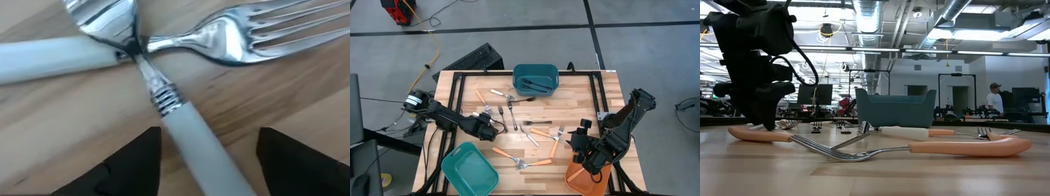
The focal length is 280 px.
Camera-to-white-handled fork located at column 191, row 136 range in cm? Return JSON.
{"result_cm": 10.3}
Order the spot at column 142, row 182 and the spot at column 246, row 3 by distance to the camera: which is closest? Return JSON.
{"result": "spot at column 142, row 182"}
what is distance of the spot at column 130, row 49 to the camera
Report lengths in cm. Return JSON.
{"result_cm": 10.7}
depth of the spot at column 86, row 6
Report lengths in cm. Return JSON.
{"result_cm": 10.5}
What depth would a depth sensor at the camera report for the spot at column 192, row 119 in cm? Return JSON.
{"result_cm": 10.4}
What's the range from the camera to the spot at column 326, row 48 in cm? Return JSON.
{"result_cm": 10.4}
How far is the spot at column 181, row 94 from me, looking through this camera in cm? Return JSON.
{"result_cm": 10.8}
